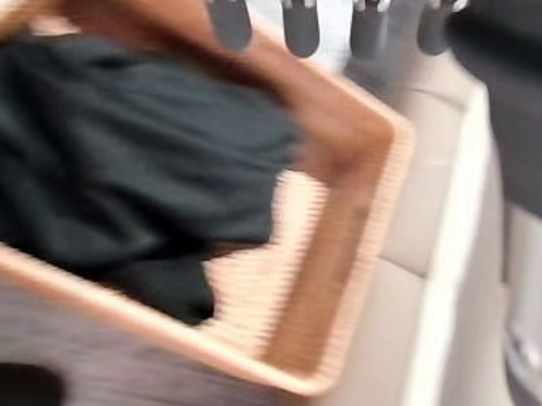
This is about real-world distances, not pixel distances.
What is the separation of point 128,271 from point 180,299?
0.052 meters

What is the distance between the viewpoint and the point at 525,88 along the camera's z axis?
0.059m

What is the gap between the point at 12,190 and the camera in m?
0.399

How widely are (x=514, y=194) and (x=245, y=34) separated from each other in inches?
4.95

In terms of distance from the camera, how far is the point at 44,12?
46.6cm

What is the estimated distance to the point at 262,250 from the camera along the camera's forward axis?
510 mm

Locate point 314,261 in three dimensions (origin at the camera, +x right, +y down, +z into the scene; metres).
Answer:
(0.048, 0.063, 0.500)

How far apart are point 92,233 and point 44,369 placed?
165 mm

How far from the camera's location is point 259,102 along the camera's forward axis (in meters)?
0.498

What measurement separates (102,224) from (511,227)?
0.375 metres

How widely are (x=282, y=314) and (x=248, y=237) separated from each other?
0.317 ft

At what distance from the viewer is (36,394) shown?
1.575 ft

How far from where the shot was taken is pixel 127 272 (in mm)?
438

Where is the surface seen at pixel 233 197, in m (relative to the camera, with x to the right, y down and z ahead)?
(-0.034, -0.005, 0.454)

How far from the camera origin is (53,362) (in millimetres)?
487

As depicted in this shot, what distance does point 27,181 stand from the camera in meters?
0.400

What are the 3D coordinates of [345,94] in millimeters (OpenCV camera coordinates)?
(79, -115, 479)

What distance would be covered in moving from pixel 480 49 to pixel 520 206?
30mm
